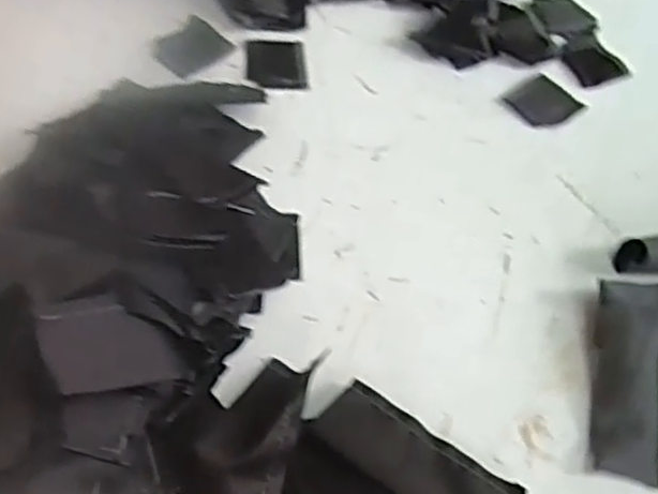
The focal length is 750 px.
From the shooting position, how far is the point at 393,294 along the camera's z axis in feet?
1.606

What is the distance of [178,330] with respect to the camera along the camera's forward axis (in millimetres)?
409

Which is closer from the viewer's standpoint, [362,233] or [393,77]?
[362,233]

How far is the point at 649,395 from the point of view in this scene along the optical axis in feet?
1.471

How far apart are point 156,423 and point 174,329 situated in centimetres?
5.3

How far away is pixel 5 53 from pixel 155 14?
12.1 centimetres

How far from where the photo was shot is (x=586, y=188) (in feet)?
1.910

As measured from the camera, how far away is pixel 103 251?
41.3 cm

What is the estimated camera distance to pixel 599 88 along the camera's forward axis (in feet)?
2.089

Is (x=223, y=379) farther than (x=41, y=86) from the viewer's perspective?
No

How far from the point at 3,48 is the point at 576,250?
0.453 metres

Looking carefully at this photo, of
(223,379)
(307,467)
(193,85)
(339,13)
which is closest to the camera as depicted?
(307,467)

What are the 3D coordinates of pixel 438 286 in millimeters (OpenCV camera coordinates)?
(73, 27, 499)

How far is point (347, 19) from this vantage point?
649mm

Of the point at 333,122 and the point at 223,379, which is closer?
the point at 223,379

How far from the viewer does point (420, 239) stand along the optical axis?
52.1 cm

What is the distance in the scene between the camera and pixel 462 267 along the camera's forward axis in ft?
1.685

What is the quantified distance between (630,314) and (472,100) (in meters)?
0.228

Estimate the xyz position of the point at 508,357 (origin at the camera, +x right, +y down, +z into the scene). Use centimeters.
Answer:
(11.4, 7.0, 47.4)

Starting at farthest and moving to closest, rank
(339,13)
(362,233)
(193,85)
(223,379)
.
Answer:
(339,13)
(193,85)
(362,233)
(223,379)

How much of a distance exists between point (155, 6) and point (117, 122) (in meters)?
0.169

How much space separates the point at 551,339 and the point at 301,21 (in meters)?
0.334

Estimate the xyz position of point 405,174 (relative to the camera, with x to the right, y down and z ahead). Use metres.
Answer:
(0.056, -0.053, 0.555)
